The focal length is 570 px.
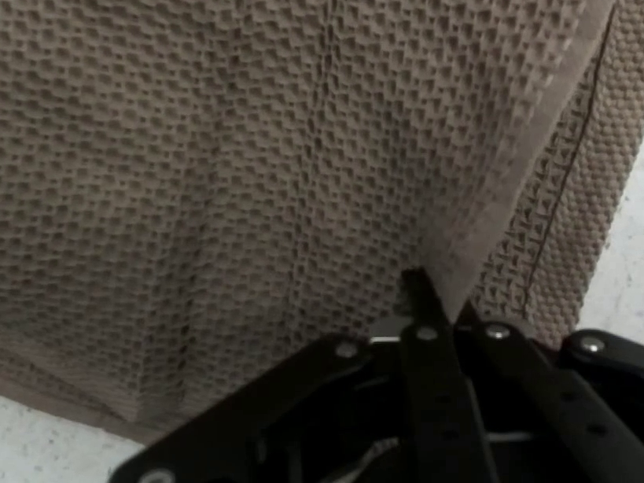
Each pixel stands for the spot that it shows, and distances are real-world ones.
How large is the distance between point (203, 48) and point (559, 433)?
0.461ft

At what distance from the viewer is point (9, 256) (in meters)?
0.18

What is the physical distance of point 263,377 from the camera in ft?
0.36

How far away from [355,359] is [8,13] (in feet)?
0.46

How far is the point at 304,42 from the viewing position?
16.9cm

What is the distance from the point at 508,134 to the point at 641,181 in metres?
0.07

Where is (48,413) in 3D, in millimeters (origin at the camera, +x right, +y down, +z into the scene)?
(-106, 67, 223)

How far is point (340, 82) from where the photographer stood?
0.17 meters

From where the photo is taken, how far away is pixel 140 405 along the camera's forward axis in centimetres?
19.9

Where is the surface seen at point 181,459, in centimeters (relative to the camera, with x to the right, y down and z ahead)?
(-2.2, 3.4, 8.8)

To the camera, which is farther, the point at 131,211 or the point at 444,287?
the point at 131,211

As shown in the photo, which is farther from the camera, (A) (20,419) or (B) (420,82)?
(A) (20,419)

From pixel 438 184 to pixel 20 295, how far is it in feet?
0.45

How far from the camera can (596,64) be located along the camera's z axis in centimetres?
16.8

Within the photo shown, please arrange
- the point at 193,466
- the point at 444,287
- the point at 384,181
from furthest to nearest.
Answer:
the point at 384,181 → the point at 444,287 → the point at 193,466

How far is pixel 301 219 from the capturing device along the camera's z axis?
0.18 metres

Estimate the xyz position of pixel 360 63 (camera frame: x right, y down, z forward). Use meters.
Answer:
(0.011, -0.052, 0.167)

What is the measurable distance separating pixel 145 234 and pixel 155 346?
0.04 metres

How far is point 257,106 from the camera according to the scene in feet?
0.58

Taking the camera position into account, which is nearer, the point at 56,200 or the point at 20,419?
the point at 56,200

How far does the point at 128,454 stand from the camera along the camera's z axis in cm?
22.4

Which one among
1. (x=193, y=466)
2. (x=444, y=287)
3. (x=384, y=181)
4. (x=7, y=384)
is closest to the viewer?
(x=193, y=466)

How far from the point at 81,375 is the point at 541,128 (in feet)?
0.56
